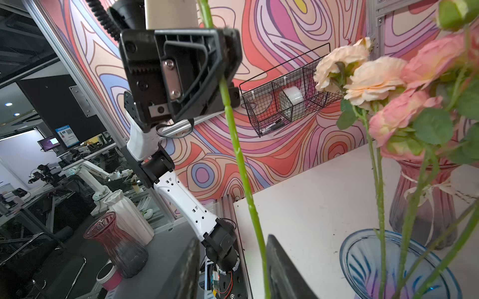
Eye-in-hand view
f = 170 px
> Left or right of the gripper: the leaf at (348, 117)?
The answer is right.
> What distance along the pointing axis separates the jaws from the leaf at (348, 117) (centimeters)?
Something like 19.7 centimeters.
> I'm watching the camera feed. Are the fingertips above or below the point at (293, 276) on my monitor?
The fingertips appear above the point at (293, 276) in the picture.
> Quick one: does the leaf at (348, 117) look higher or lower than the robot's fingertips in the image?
The leaf at (348, 117) is higher in the image.
